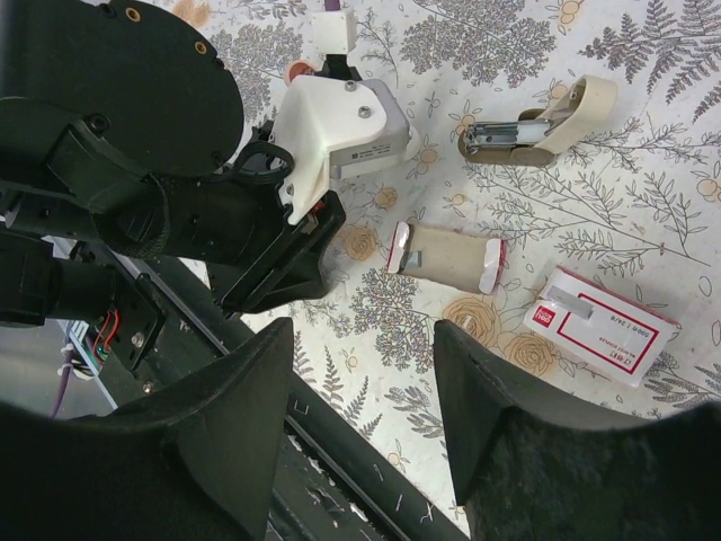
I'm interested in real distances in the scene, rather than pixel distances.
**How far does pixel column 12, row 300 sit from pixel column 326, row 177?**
0.34 metres

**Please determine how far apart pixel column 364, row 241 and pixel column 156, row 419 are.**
0.28 metres

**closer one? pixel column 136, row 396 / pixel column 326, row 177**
pixel column 326, row 177

